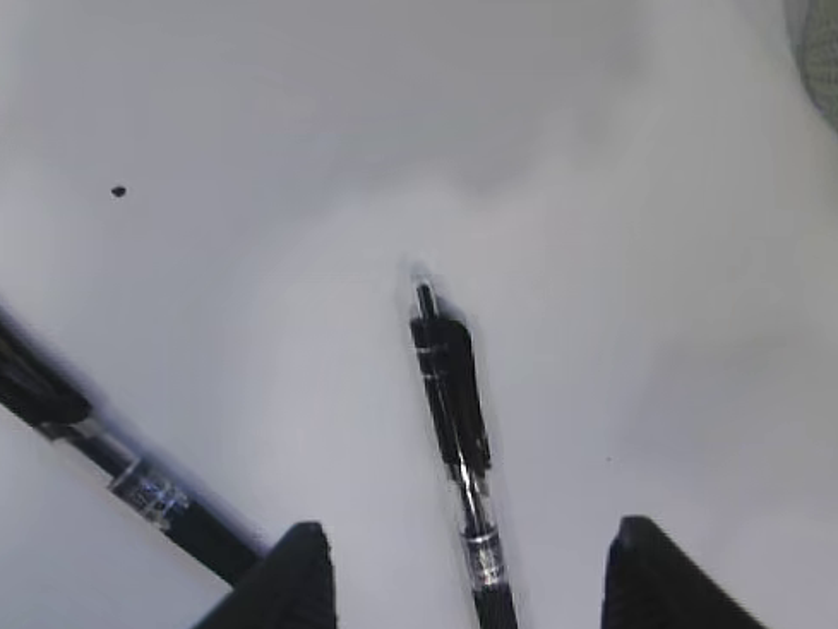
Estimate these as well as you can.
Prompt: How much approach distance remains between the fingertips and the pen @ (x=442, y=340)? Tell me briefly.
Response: The pen @ (x=442, y=340) lies ahead of the gripper tips, along the gripper axis, by 117 mm.

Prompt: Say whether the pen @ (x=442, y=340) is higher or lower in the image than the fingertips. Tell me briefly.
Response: In the image, the pen @ (x=442, y=340) appears higher than the fingertips.

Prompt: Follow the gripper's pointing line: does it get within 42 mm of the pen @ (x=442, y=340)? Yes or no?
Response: Yes

